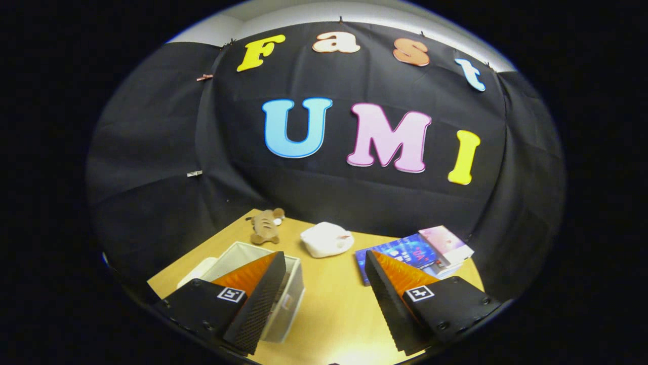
[request] depth of the point at 278,148
[reply] 798 mm
[request] So how far away from us is the point at 220,142 in this picture?
[reply] 863 mm
[request] From the camera, how far is the point at 300,129?
[reply] 739 mm
[request] camera to the point at 329,96 distance pls
[reply] 652 mm
[request] Judge whether the point at 192,154 lies more than 400 mm away from the camera. Return a boolean.
[reply] true
[request] Compared with the point at 431,265, is the point at 224,85 closer to the camera? Return a boolean.
[reply] false
